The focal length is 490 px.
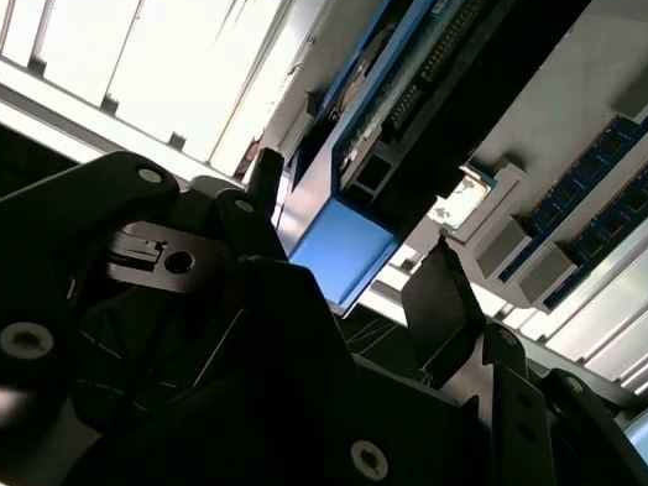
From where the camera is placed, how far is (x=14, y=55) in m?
0.254

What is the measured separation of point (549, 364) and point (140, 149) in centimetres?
31.9

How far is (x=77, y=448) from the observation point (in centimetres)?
6.1

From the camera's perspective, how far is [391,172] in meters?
0.121

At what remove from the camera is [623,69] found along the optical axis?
0.253 meters

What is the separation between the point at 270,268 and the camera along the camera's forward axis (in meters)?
0.090

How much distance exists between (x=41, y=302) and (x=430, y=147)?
0.290 feet

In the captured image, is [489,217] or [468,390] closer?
[468,390]

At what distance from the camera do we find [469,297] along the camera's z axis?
0.133 meters

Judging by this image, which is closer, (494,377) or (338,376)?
(338,376)

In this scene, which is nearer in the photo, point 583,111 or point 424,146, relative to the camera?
point 424,146

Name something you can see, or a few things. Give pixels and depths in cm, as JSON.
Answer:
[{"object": "disk", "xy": [343, 251], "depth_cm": 12.8}]

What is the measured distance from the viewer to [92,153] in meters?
0.279

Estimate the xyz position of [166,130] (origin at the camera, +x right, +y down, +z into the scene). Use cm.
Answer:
(-8.8, -6.3, 27.4)

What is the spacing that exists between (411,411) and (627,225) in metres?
0.243

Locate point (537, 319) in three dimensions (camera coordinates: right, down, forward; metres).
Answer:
(0.148, 0.053, 0.338)

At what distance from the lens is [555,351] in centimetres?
35.4

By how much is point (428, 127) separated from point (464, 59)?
1.6 cm
